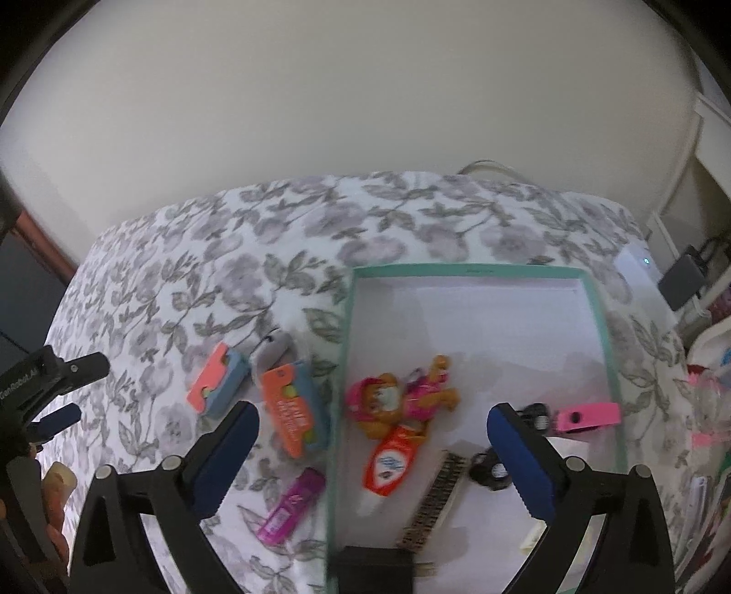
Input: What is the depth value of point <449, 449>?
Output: The depth of point <449, 449> is 19.1 cm.
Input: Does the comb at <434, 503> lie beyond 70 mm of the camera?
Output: yes
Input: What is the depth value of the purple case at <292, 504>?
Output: The z-distance from the camera to the purple case at <292, 504> is 17.8 cm.
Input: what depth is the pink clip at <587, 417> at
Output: Seen from the camera, the pink clip at <587, 417> lies at a depth of 14.2 cm.
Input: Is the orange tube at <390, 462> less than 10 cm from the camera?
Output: no
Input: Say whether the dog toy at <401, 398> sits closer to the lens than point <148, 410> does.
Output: yes
